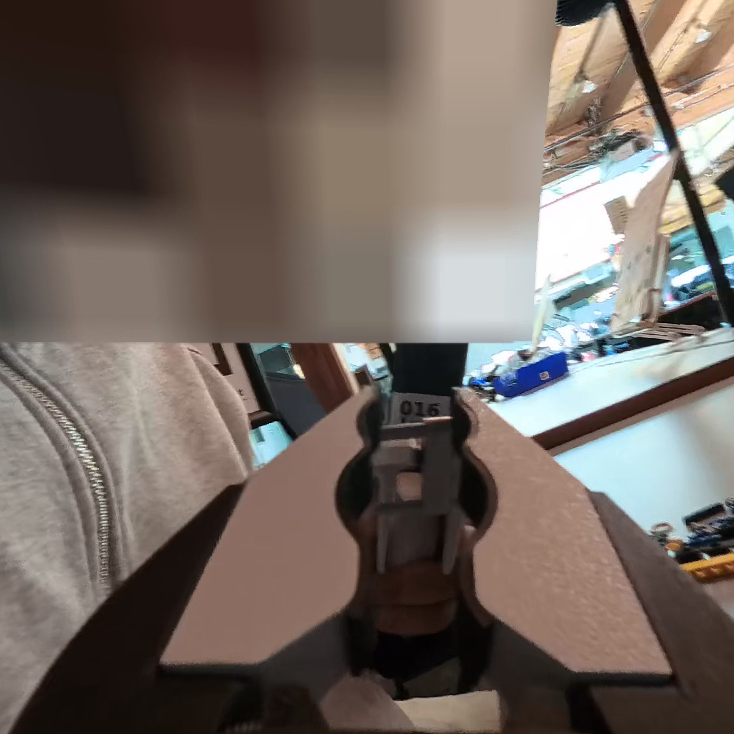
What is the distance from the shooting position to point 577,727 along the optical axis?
0.180 ft

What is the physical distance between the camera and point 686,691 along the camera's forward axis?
0.170 feet

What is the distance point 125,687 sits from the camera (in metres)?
0.060

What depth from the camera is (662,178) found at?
131.5cm

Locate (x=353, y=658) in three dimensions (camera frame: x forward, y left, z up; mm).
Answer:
(70, 2, -45)

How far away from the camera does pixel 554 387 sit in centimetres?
170.5

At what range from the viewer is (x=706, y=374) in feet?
2.514

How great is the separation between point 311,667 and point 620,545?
52 mm

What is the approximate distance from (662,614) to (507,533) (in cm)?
2.5

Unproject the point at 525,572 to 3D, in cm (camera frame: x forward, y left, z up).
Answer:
(7.0, -2.5, -3.2)

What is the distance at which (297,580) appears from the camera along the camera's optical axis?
2.85 inches

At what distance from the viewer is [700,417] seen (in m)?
0.589

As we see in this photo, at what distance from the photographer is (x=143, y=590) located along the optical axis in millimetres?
73

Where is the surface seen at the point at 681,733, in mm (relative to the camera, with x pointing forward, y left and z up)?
(47, -37, -42)
